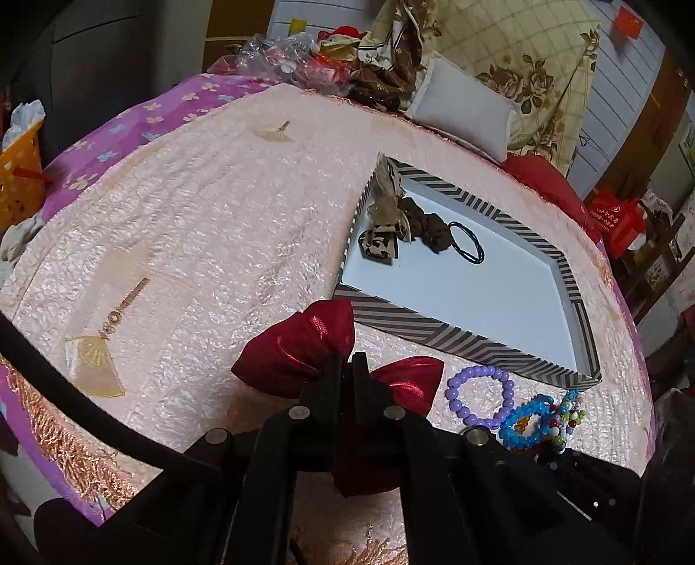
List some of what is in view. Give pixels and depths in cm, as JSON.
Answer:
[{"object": "tray floor", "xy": [469, 278], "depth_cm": 26.7}, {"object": "red bow", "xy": [303, 343], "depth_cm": 12.7}]

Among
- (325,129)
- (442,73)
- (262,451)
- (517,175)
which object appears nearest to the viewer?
(262,451)

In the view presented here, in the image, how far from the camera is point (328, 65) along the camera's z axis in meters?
0.645

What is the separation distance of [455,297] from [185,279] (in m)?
0.239

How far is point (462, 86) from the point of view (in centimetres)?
71.0

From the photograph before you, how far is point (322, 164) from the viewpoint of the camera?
328 millimetres

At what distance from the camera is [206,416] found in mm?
132

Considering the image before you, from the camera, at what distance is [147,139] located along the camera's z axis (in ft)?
0.911

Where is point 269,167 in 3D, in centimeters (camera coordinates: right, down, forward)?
(-9.7, -15.2, 29.3)

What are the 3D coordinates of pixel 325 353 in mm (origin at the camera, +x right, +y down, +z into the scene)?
(-11, 29, 123)

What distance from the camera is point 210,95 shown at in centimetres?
40.4

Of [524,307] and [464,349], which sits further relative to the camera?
[524,307]

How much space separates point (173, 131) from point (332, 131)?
273 mm

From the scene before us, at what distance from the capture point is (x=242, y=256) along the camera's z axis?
20.7 cm

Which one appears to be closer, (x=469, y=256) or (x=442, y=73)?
(x=469, y=256)

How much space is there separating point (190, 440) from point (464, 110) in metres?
1.075

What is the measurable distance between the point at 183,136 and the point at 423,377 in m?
0.431

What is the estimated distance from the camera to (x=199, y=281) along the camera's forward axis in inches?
7.18
